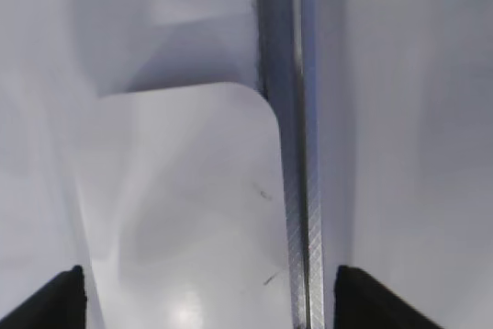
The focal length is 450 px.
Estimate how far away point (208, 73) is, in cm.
15.0
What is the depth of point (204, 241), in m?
0.137
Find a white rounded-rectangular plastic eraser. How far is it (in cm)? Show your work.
Position in the image: (196, 266)
Edges: (94, 272), (286, 258)
Size in the image = √((286 − 94)² + (272 − 258)²) = 193 px
Physical size ≈ 6.0 cm
Distance from the camera = focal length × physical size ÷ size in the image = 450 × 6.0 ÷ 193 = 14.0 cm
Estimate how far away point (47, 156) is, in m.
0.161
